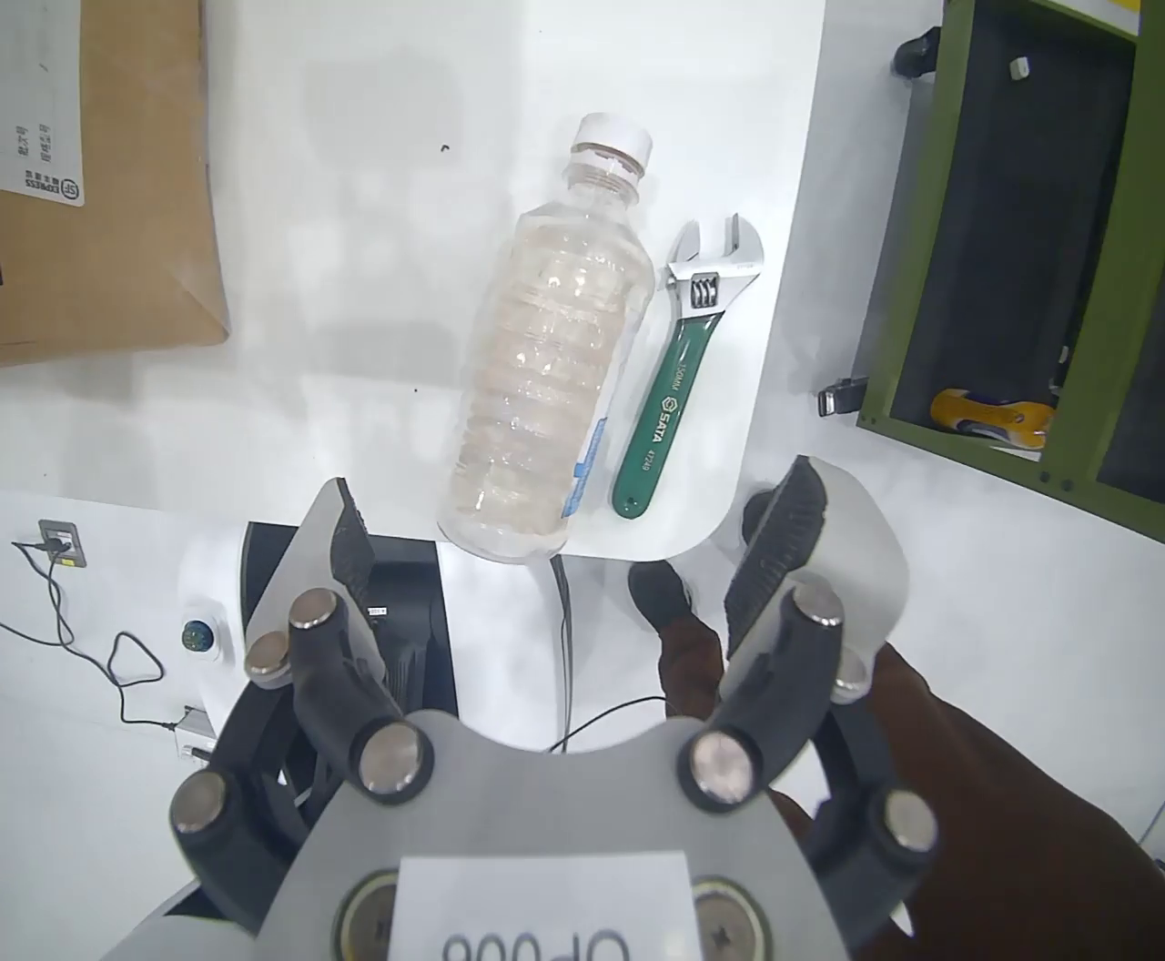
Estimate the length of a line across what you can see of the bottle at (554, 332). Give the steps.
Real span: about 18.4 cm
Endpoints: (477, 555), (628, 122)
Span in the image = sqrt((628 - 477)^2 + (555 - 122)^2) = 459 px
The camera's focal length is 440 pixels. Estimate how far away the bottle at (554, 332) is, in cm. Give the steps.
Distance = focal length * real span / span in the image = 440 * 18.4 / 459 = 17.6 cm
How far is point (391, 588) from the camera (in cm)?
69.7
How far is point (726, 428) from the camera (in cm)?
23.3
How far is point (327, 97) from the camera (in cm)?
19.7
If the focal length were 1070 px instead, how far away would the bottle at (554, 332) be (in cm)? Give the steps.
Distance = focal length * real span / span in the image = 1070 * 18.4 / 459 = 42.9 cm
